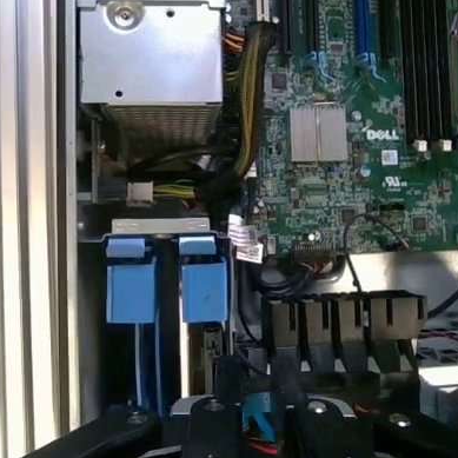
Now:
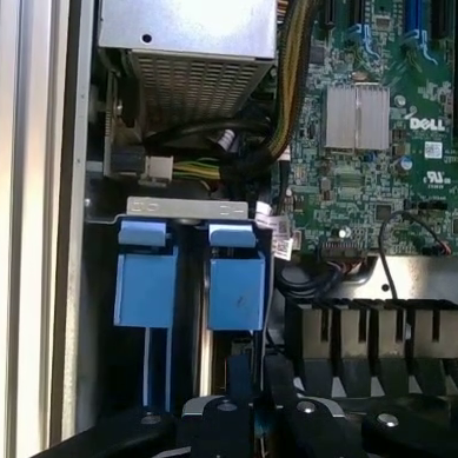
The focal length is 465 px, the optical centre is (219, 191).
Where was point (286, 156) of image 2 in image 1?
[252, 173]
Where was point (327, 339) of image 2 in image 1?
[295, 329]
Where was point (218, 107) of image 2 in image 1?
[190, 136]
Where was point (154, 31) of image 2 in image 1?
[125, 87]
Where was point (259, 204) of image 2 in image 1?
[231, 216]
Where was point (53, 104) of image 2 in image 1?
[50, 138]
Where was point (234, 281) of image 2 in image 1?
[202, 282]
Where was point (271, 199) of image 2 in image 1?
[241, 211]
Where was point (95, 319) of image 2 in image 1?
[94, 317]
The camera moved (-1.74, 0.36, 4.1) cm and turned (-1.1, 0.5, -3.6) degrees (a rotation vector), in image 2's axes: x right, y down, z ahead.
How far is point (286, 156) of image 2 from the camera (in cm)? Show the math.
Same point in image 1: (252, 173)
Lens distortion: small
Without the rotation = (252, 173) rotated by (1.1, -0.5, 3.6) degrees = (249, 166)
Shift in x = 249 - 286 = -37 px
Pixels from centre = 249 - 219 = 30 px
Depth = (focal length * move right - pixels from centre * move ahead) / shift = (465 * (-1.74) - 30 * 4.1) / (-37) = (-809.1 - 123) / (-37) = -932.1 / (-37) = 25.2 cm
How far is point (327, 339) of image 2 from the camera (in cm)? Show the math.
Same point in image 1: (295, 329)
Lens distortion: small
Without the rotation = (295, 329) rotated by (1.1, -0.5, 3.6) degrees = (282, 324)
Shift in x = 282 - 327 = -45 px
Pixels from centre = 282 - 219 = 63 px
Depth = (focal length * move right - pixels from centre * move ahead) / shift = (465 * (-1.74) - 63 * 4.1) / (-45) = (-809.1 - 258.3) / (-45) = -1067.4 / (-45) = 23.7 cm
